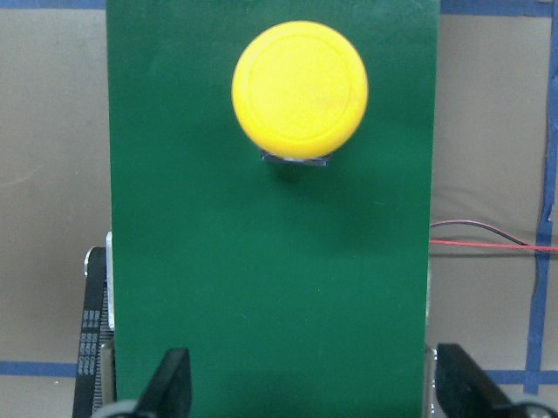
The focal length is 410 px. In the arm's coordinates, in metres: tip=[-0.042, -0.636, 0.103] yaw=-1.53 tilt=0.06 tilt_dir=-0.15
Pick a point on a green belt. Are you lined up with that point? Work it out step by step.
Green belt: pixel (262, 288)
Where the gripper would land: (305, 327)
Error right in the image ≈ -0.019 m
Error up in the image ≈ 0.020 m
Image right, in the arm's axes = (cos(yaw), sin(yaw)) = (cos(-1.53), sin(-1.53)) = (0.041, -0.999)
Image up, in the arm's axes = (-sin(yaw), cos(yaw)) = (0.999, 0.041)
Move = error right × image right + error up × image up = -0.019 × (0.041, -0.999) + 0.020 × (0.999, 0.041) = (0.019, 0.020) m
New position = tip + move = (-0.042, -0.636) + (0.019, 0.020) = (-0.023, -0.616) m
Length of the move = √(0.019² + 0.020²) = 0.028 m
Lined up (within 0.02 m)? 0.028 ≥ 0.02, so no
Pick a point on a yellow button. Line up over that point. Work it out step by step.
Yellow button: pixel (300, 89)
Where the gripper would land: (305, 327)
Error right in the image ≈ -0.004 m
Error up in the image ≈ 0.097 m
Image right, in the arm's axes = (cos(yaw), sin(yaw)) = (cos(-1.53), sin(-1.53)) = (0.041, -0.999)
Image up, in the arm's axes = (-sin(yaw), cos(yaw)) = (0.999, 0.041)
Move = error right × image right + error up × image up = -0.004 × (0.041, -0.999) + 0.097 × (0.999, 0.041) = (0.097, 0.008) m
New position = tip + move = (-0.042, -0.636) + (0.097, 0.008) = (0.055, -0.628) m
Length of the move = √(0.097² + 0.008²) = 0.097 m
Already lined up (within 0.02 m)? 0.097 ≥ 0.02, so no
